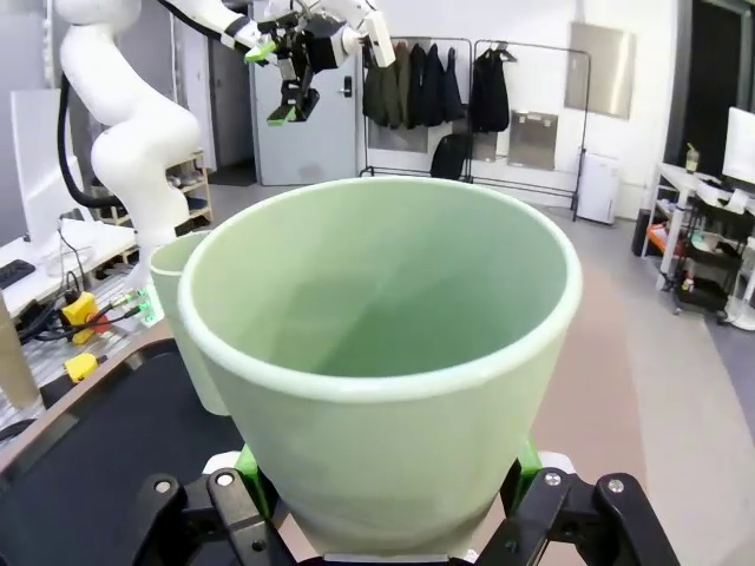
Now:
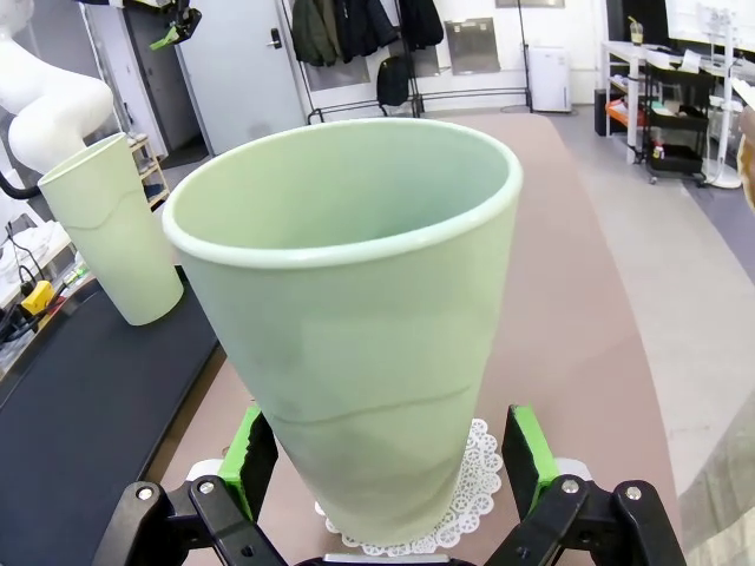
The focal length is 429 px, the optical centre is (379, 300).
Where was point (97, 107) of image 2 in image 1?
[184, 144]
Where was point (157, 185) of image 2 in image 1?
[201, 200]
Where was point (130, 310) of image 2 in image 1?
[212, 400]
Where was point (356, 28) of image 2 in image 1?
[427, 98]
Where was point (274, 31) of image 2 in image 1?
[347, 79]
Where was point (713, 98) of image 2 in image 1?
[750, 240]
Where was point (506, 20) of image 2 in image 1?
[571, 121]
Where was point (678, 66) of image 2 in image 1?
[725, 204]
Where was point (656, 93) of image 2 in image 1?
[698, 226]
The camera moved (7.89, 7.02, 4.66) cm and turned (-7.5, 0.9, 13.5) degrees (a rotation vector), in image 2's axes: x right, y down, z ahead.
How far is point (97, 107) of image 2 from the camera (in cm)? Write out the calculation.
In image 1: (184, 144)
Lens distortion: too large to triangulate
Estimated depth: about 59.9 cm
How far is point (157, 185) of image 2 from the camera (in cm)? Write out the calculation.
In image 1: (201, 200)
Lens distortion: too large to triangulate
Estimated depth: about 315.9 cm
